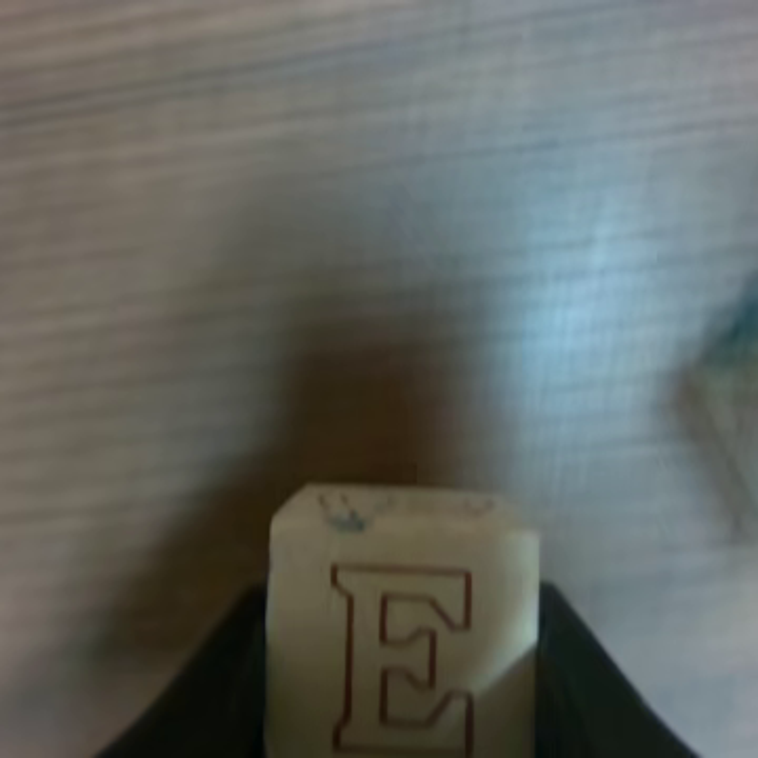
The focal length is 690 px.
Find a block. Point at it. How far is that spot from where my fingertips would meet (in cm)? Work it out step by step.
Where the fingertips would meet: pixel (383, 622), depth ≈ 9.5 cm
Block: pixel (403, 565), depth ≈ 7.2 cm
Forward = object depth − fingertip depth = 7.2 − 9.5 = -2.3 cm
Right of the fingertips ≈ 0.2 cm
Down from the fingertips ≈ -1.4 cm
Total distance = √(forward² + right² + down²) = √((-2.3)² + 0.2² + (-1.4)²) = 2.7 cm
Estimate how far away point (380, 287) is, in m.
0.104
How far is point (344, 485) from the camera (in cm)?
10.5
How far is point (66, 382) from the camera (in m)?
0.107
